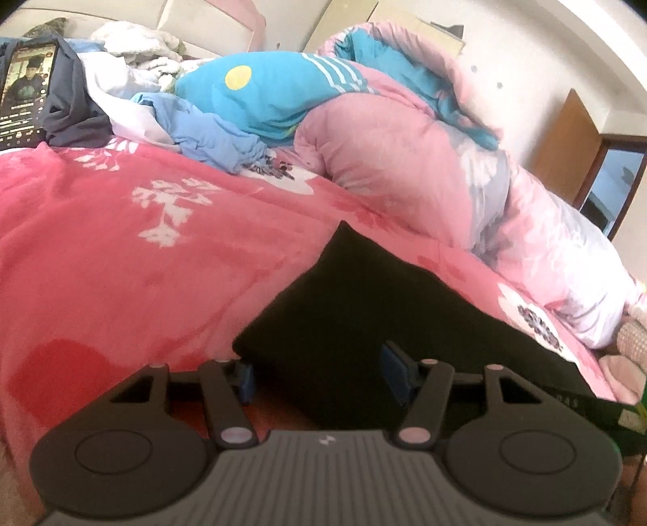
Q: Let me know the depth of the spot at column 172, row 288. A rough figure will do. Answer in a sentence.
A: From the lens, the spot at column 172, row 288 is about 15 centimetres away.
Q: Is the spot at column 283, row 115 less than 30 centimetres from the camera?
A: No
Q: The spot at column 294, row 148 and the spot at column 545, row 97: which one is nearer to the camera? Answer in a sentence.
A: Of the spot at column 294, row 148 and the spot at column 545, row 97, the lower depth value goes to the spot at column 294, row 148.
